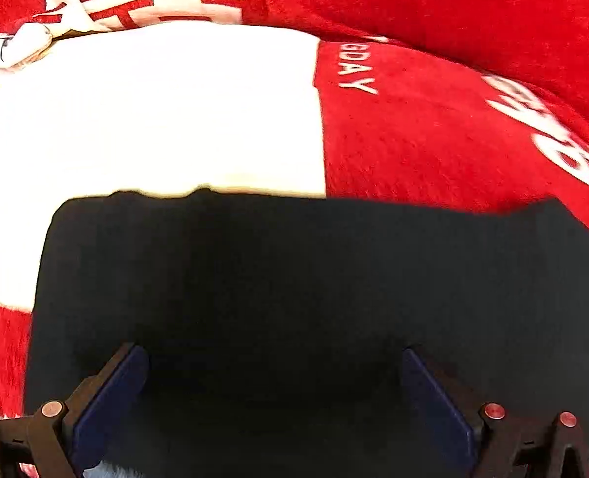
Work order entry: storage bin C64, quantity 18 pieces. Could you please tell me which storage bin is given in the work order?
The storage bin given is C64.
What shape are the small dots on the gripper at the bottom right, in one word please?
Round
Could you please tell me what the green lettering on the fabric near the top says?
The lettering isn't green but whitish, and the part that can be read says "GDAY".
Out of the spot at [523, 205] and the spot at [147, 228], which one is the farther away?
The spot at [523, 205].
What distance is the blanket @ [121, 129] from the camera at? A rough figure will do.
Approx. 21 centimeters.
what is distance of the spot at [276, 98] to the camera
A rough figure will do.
Approx. 24 centimeters.
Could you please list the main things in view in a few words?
Black cloth, white cloth, red fabric with lettering, gripper fingers
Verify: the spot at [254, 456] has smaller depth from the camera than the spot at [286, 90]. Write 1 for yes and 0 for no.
1
